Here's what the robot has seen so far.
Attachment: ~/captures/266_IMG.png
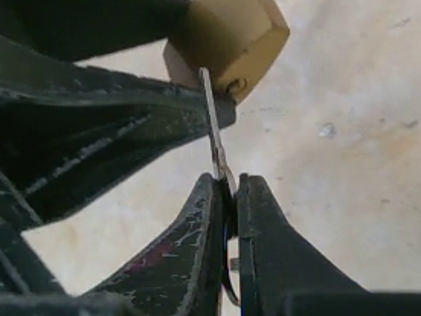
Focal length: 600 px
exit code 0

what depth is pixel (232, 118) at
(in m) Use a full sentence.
Seen from the camera, pixel (232, 118) lies at a depth of 0.222 metres.
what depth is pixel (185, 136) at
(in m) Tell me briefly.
Pixel (185, 136) lies at roughly 0.219 metres from the camera.
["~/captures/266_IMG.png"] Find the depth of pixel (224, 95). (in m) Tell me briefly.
The z-distance from the camera to pixel (224, 95) is 0.218 metres.
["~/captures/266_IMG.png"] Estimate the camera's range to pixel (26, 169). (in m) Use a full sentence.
From the look of it, pixel (26, 169) is 0.196 metres from the camera.
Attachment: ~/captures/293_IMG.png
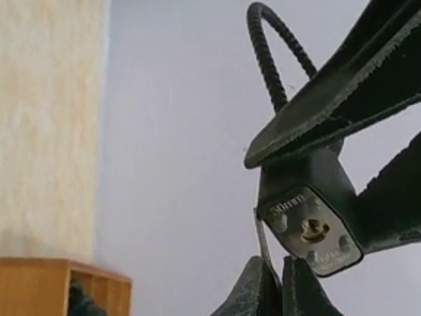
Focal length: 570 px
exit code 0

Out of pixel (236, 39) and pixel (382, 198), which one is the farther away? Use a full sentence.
Seen from the camera, of pixel (236, 39) and pixel (382, 198) the further one is pixel (236, 39).
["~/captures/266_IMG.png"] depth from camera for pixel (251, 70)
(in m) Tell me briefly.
The distance from the camera to pixel (251, 70) is 0.213 metres.
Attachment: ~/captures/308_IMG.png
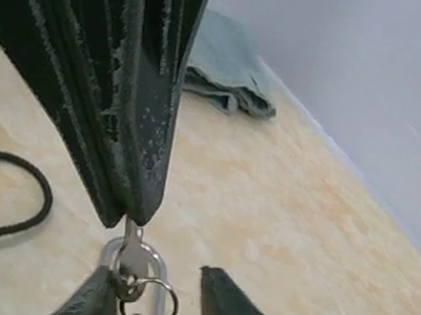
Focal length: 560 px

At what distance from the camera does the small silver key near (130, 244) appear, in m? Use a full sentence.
The camera is separated from the small silver key near (130, 244) by 0.134 metres.
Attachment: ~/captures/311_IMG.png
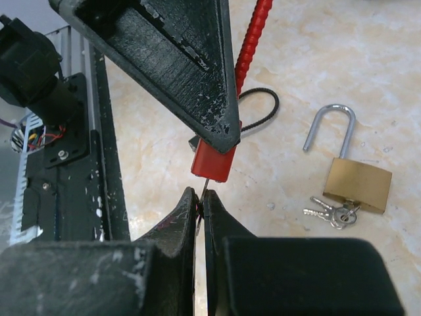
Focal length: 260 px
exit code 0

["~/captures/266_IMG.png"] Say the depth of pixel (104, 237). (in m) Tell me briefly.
Looking through the camera, pixel (104, 237) is about 0.371 metres away.
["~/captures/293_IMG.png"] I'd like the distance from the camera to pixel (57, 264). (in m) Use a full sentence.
From where the picture was taken, pixel (57, 264) is about 0.400 metres away.
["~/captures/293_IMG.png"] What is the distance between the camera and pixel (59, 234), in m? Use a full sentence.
Seen from the camera, pixel (59, 234) lies at a depth of 0.567 metres.
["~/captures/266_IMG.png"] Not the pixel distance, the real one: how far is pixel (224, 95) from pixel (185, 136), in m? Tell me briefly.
The 3D distance between pixel (224, 95) and pixel (185, 136) comes to 0.021 metres.
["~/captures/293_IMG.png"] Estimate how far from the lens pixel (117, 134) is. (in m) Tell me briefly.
The camera's distance to pixel (117, 134) comes out to 0.741 metres.
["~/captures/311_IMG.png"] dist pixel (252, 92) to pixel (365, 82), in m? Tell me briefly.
The distance from pixel (252, 92) to pixel (365, 82) is 0.148 metres.
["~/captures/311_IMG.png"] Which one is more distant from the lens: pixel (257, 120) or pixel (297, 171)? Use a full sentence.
Between pixel (297, 171) and pixel (257, 120), the one that lies farther from the camera is pixel (257, 120).
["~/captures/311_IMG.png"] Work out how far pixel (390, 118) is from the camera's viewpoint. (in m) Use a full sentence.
From where the picture was taken, pixel (390, 118) is about 0.303 metres away.
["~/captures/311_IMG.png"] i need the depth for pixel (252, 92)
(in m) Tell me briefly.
Pixel (252, 92) sits 0.371 metres from the camera.
